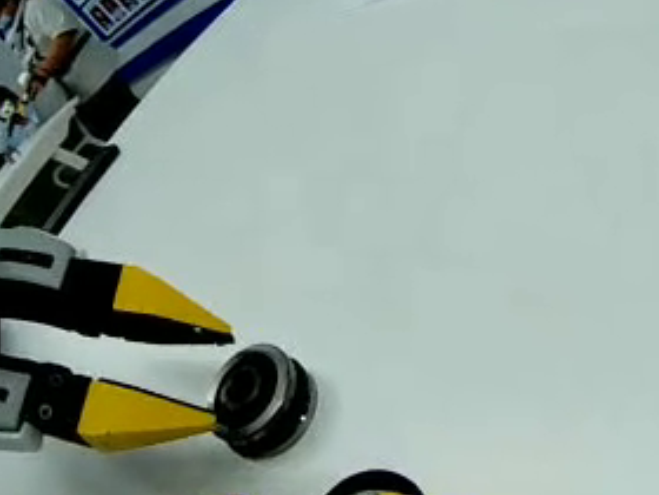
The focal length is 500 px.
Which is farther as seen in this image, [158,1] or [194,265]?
[158,1]

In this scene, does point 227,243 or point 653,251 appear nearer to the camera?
point 653,251

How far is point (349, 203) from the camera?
0.253m

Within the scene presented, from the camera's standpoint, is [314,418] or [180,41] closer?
[314,418]

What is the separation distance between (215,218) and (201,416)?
190 mm

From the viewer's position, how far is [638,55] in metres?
0.198

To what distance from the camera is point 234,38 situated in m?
0.681

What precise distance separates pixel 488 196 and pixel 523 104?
2.43 inches

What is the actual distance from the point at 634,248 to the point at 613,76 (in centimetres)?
10.3

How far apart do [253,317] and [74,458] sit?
5.77 inches

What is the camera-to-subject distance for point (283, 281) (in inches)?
9.55

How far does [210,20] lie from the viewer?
2.773m

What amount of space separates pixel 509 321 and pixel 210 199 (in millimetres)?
253

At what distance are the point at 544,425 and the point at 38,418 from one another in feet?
0.533

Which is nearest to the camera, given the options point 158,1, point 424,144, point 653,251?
point 653,251

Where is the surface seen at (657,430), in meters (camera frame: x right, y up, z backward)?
(0.090, -0.048, -0.108)

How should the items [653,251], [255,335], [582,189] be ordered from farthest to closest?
[255,335] → [582,189] → [653,251]

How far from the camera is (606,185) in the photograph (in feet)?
0.553

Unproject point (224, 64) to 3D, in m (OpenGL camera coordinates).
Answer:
(-0.133, 0.236, -0.601)

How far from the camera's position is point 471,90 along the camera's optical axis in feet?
0.843

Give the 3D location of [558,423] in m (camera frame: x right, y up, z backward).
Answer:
(0.067, -0.050, -0.127)

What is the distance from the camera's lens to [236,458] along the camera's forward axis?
0.611 feet

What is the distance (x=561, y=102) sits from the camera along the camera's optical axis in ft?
0.692
